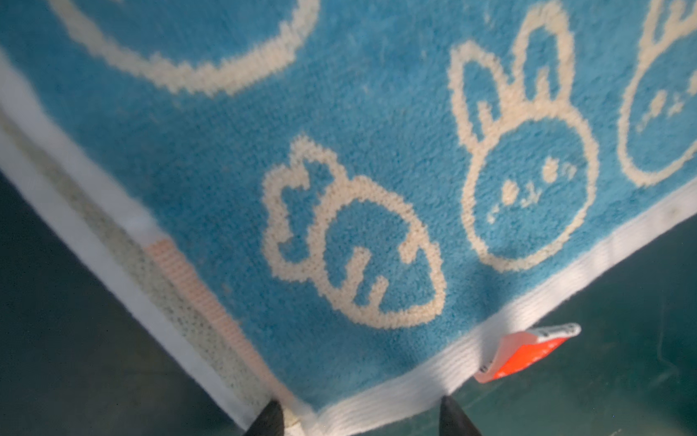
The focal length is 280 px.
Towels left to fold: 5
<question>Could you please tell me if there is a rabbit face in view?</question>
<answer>Yes, there is.</answer>
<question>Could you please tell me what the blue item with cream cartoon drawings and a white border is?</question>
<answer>It is a towel.</answer>
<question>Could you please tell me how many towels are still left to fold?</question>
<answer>There are 5 towels left to fold.</answer>
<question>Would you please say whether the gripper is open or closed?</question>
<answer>It is open.</answer>
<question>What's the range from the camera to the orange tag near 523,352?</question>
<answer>0.096m.</answer>
